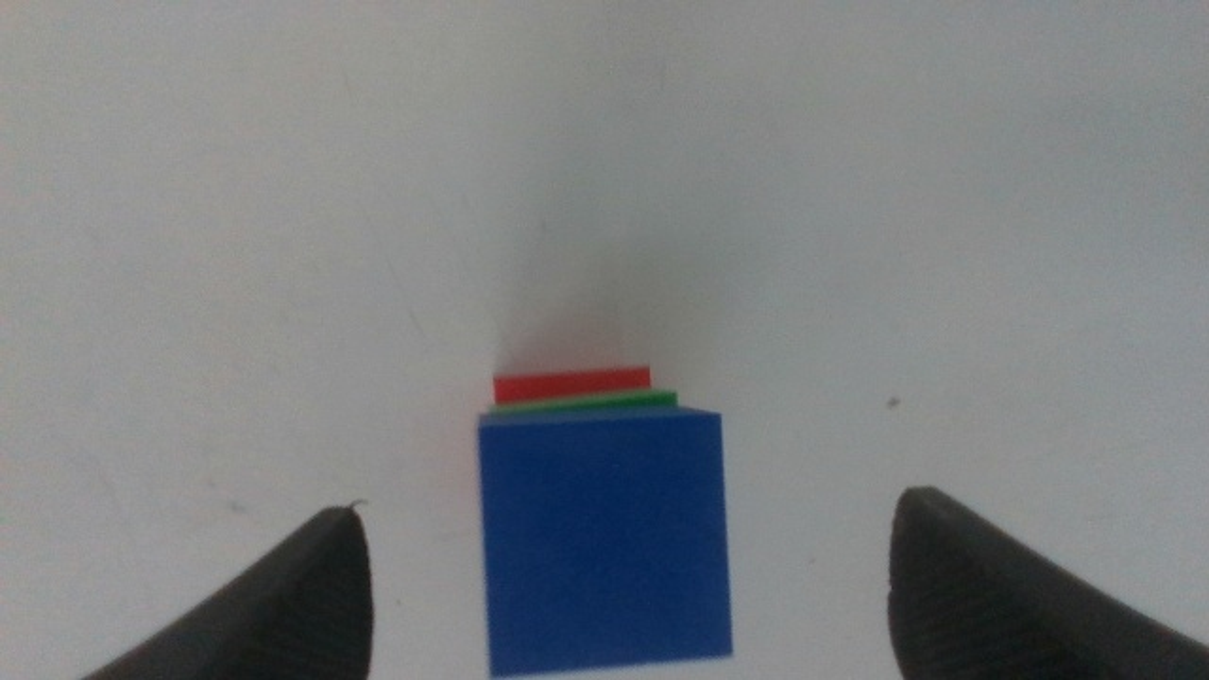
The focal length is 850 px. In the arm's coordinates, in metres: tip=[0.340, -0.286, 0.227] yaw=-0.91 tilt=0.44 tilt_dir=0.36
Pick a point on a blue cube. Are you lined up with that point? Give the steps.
Blue cube: at (605, 539)
Going straight down, the gripper lands at: (592, 491)
Gap right in the image ~ 0.003 m
Gap up in the image ~ -0.010 m
Image right, in the arm's axes = (cos(yaw), sin(yaw)) = (cos(-0.91), sin(-0.91)) = (0.614, -0.790)
Image up, in the arm's axes = (-sin(yaw), cos(yaw)) = (0.790, 0.614)
Move = gap right * image right + gap up * image up = 0.003 * (0.614, -0.790) + (-0.010) * (0.790, 0.614) = (-0.006, -0.009) m
New position = tip + move = (0.340, -0.286) + (-0.006, -0.009) = (0.334, -0.295) m
Length of the move = sqrt((-0.006)**2 + (-0.009)**2) = 0.011 m
Lined up (within 0.02 m)? 0.011 < 0.02, so yes
